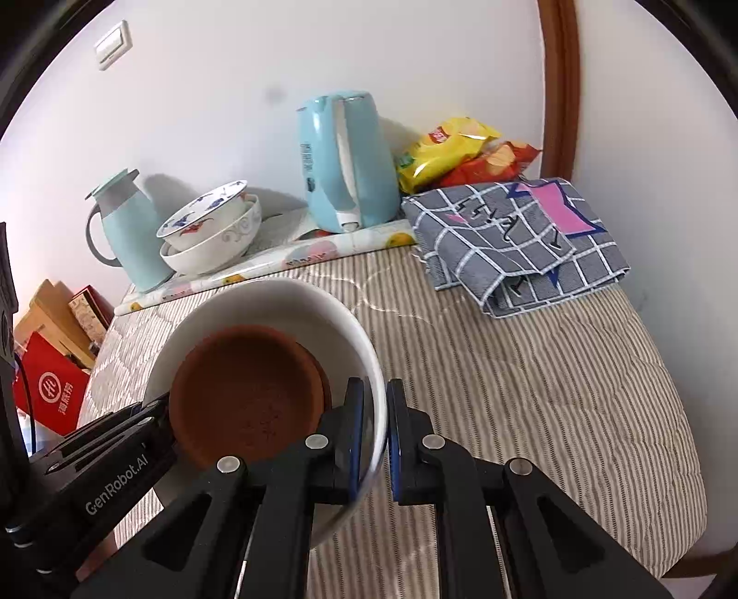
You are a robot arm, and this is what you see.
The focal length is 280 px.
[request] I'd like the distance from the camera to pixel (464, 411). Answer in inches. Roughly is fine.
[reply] Depth: 9 inches.
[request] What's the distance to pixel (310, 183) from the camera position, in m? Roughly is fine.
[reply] 0.37 metres from the camera.
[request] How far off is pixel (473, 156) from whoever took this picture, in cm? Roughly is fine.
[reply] That's 37 centimetres.
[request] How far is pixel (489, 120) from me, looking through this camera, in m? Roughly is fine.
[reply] Somewhere near 0.42 metres.
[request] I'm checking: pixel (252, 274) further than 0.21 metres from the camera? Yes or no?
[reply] yes
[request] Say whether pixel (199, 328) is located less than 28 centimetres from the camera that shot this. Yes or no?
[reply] yes
